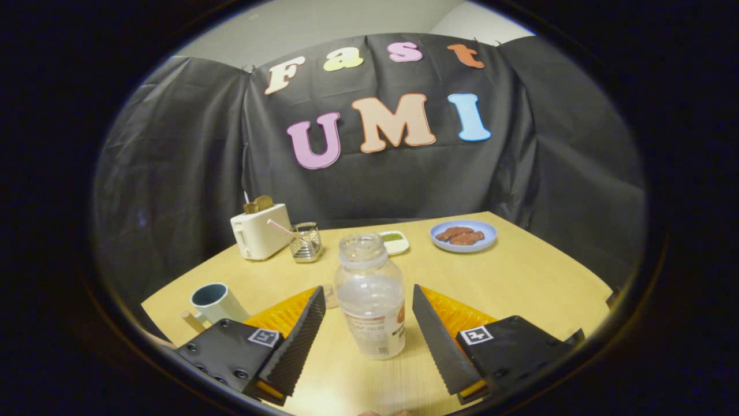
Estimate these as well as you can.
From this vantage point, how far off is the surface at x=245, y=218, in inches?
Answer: 19.0 inches.
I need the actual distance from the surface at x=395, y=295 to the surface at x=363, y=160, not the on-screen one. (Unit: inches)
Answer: 31.1 inches.
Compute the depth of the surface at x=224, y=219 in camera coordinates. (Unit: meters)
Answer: 0.824 meters.
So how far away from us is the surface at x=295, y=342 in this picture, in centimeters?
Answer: 6.8 centimeters.
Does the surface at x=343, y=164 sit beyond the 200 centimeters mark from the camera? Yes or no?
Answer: No.
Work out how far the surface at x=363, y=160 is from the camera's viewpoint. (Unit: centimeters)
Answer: 83.8 centimeters.
